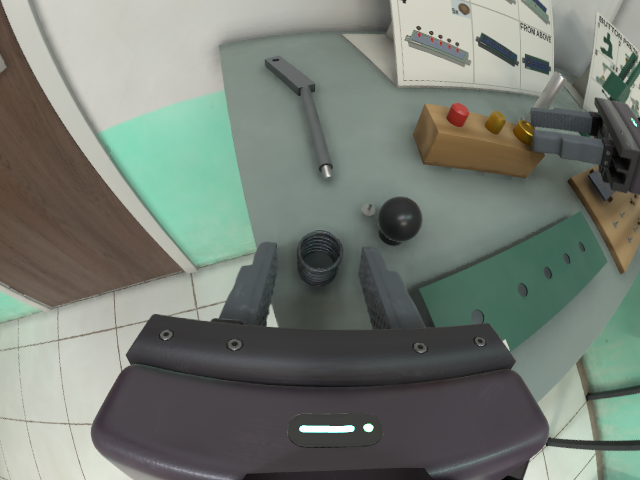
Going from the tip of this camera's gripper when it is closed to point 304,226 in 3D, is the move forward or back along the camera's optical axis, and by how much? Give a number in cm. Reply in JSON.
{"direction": "forward", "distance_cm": 3.9}

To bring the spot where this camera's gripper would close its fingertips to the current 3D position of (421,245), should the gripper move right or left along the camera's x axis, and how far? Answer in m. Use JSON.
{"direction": "right", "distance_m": 0.078}

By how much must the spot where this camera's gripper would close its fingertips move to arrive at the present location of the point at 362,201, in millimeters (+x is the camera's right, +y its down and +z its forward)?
(35, -42, 53)

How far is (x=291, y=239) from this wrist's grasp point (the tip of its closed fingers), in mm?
41

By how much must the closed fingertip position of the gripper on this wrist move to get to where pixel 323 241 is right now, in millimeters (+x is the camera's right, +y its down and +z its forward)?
(3, -10, 14)

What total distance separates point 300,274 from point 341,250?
3.5 cm

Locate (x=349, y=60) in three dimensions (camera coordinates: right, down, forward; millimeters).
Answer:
(42, -257, 334)

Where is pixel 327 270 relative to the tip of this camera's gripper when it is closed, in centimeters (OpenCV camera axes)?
(0.5, 0.6, -0.7)

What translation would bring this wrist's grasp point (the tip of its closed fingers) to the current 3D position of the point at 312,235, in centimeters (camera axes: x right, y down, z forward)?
(-0.4, -1.4, 0.5)

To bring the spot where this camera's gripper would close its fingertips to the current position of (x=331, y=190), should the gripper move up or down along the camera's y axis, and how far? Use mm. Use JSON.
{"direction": "up", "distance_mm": 51}

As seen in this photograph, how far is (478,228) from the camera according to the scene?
213 millimetres

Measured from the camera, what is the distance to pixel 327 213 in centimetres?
20.9

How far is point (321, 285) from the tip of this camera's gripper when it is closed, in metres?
0.025

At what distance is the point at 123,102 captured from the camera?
36.9 cm

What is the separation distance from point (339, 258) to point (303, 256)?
0.114ft

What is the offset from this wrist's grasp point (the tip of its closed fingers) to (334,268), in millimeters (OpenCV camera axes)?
(9, 5, -5)

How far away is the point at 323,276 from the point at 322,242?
2.5 cm

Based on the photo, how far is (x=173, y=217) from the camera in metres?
0.706

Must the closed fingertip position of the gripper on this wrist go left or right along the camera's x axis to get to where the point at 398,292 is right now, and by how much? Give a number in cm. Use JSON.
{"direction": "right", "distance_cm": 3.5}

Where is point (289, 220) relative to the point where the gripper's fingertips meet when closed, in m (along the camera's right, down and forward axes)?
(-0.022, -0.026, 0.041)
